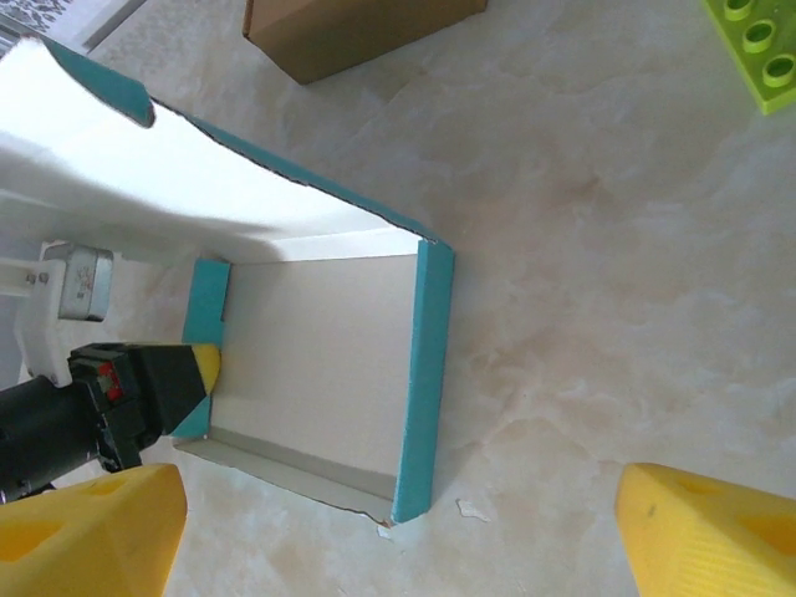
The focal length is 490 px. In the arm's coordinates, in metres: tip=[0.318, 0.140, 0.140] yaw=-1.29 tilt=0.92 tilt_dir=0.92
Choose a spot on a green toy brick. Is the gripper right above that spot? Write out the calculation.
Green toy brick: at (755, 27)
Spot straight below the gripper: (603, 454)
Offset right in the picture ≈ 0.072 m
Offset up in the picture ≈ 0.150 m
Picture right, in the arm's axes = (cos(yaw), sin(yaw)) = (cos(-1.29), sin(-1.29)) = (0.277, -0.961)
Picture up, in the arm's axes = (-sin(yaw), cos(yaw)) = (0.961, 0.277)
Move = offset right × picture right + offset up × picture up = 0.072 × (0.277, -0.961) + 0.150 × (0.961, 0.277) = (0.164, -0.028) m
Target = tip + move = (0.318, 0.140) + (0.164, -0.028) = (0.482, 0.112) m
Length of the move = √(0.164² + (-0.028)²) = 0.166 m
Lined up (within 0.02 m)? 0.166 ≥ 0.02, so no
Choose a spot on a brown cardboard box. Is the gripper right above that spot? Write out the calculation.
Brown cardboard box: at (314, 37)
Spot straight below the gripper: (603, 454)
Offset right in the picture ≈ -0.135 m
Offset up in the picture ≈ 0.245 m
Picture right, in the arm's axes = (cos(yaw), sin(yaw)) = (cos(-1.29), sin(-1.29)) = (0.277, -0.961)
Picture up, in the arm's axes = (-sin(yaw), cos(yaw)) = (0.961, 0.277)
Move = offset right × picture right + offset up × picture up = -0.135 × (0.277, -0.961) + 0.245 × (0.961, 0.277) = (0.198, 0.198) m
Target = tip + move = (0.318, 0.140) + (0.198, 0.198) = (0.516, 0.338) m
Length of the move = √(0.198² + 0.198²) = 0.280 m
Lined up (within 0.02 m)? 0.280 ≥ 0.02, so no
